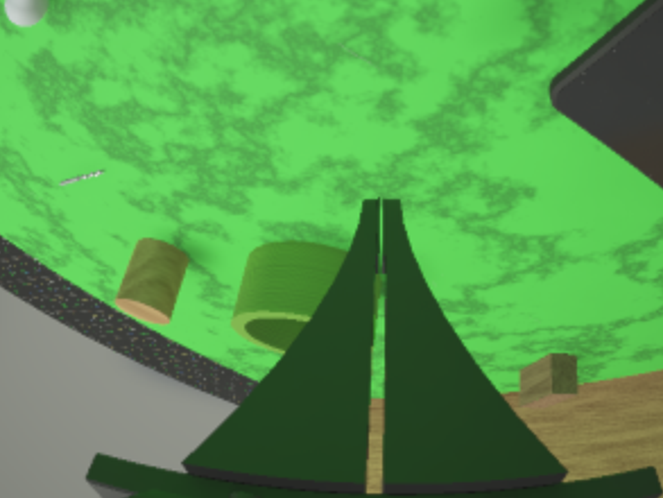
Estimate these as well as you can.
**camera to the surface at column 487, row 132 distance pls
Answer in centimetres. Answer in JSON.**
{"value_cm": 19.3}

**So how far away from us is the surface at column 571, row 302 in this picture in centimetres? Answer in JSON.**
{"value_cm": 33.0}

**Which of these is closer to the viewer: the cylinder at column 152, row 281 or the block at column 548, row 381? Answer in JSON.**
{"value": "cylinder"}

**Depth check: is the surface at column 168, row 195 in front of the surface at column 609, row 229 from the camera's point of view? Answer in JSON.**
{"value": false}

